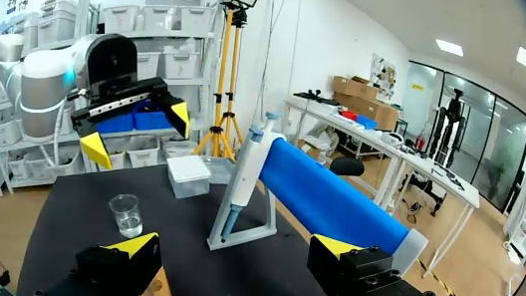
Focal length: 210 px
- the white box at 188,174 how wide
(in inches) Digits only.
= 4.5
